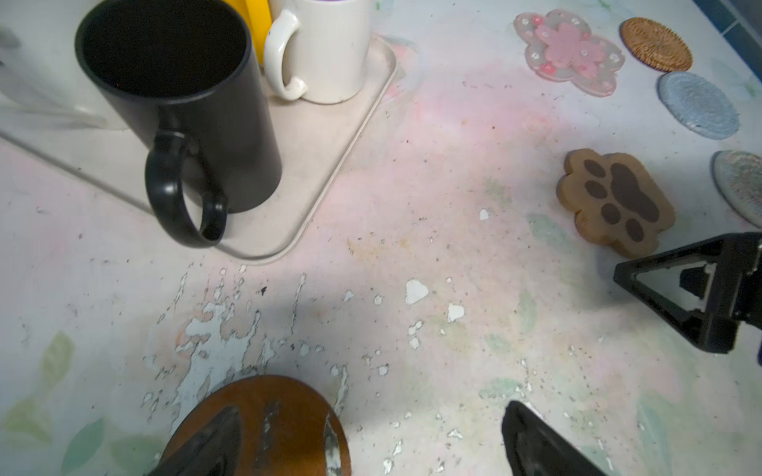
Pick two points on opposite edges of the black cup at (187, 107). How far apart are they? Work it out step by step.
Actual size ~ 7.1 cm
Endpoints: (136, 134), (259, 72)
Size in pixels = sqrt((259 - 136)**2 + (134 - 72)**2) = 138 px
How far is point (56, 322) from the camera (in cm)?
17.4
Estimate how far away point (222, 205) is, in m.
0.19
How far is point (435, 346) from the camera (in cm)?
20.4
